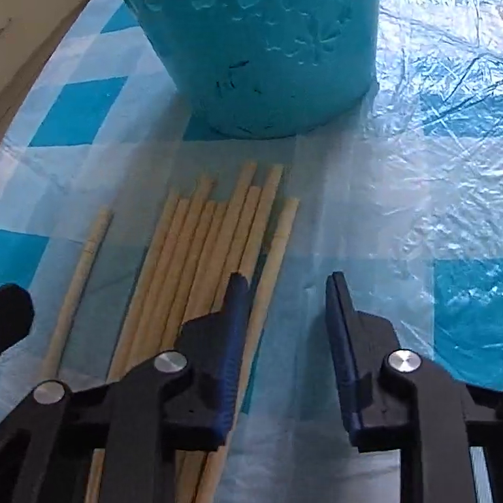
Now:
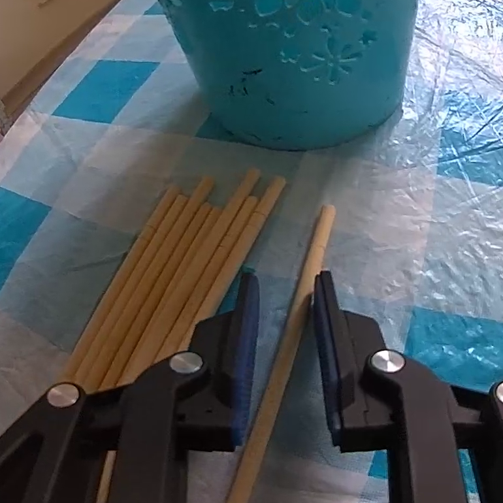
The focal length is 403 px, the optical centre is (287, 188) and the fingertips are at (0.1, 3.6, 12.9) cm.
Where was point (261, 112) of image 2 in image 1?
[249, 104]
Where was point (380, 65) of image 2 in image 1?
[356, 41]
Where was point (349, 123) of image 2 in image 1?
[336, 100]
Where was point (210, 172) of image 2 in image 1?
[207, 171]
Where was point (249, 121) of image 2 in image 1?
[237, 115]
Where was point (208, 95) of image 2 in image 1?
[190, 96]
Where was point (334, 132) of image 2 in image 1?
[323, 111]
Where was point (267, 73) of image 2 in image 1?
[253, 64]
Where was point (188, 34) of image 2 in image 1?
[167, 38]
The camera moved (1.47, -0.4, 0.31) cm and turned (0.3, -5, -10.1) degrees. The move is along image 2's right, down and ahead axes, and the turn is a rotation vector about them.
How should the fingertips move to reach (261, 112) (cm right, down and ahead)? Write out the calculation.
Match in image 1: (249, 104)
Lens distortion: small
With the camera's turn undone = (249, 104) rotated by (-0.3, 5, 10.1) degrees = (299, 104)
Parallax in x = 299 − 261 = 38 px
Pixels from centre = 299 − 287 = 12 px
Depth = (focal length × move right − pixels from centre × move ahead) ÷ parallax = (403 × 1.47 − 12 × 0.31) ÷ 38 = (592.41 − 3.72) ÷ 38 = 588.69 ÷ 38 = 15.5 cm
Right of the camera = (x − centre x) × depth ÷ focal length = (261 − 287) × 15.5 ÷ 403 = -1.0 cm
Down from the camera = (y − centre y) × depth ÷ focal length = (112 − 188) × 15.5 ÷ 403 = -2.9 cm
From the fingertips = (right, down, depth) − fingertips = (-1.0, -2.9, 15.5) − (0.1, 3.6, 12.9) = (-1.1, -6.5, 2.6) cm
Between the fingers? no
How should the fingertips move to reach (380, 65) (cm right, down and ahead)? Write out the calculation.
Match in image 1: (356, 41)
Lens distortion: small
With the camera's turn undone = (356, 41) rotated by (-0.3, 5, 10.1) degrees = (418, 58)
Parallax in x = 418 − 380 = 38 px
Pixels from centre = 418 − 287 = 131 px
Depth = (focal length × move right − pixels from centre × move ahead) ÷ parallax = (403 × 1.47 − 131 × 0.31) ÷ 38 = (592.41 − 40.61) ÷ 38 = 551.8 ÷ 38 = 14.5 cm
Right of the camera ≈ 3.5 cm
Down from the camera ≈ -4.7 cm
From the fingertips = (right, down, depth) − fingertips = (3.5, -4.7, 14.5) − (0.1, 3.6, 12.9) = (3.4, -8.3, 1.6) cm
Between the fingers? no
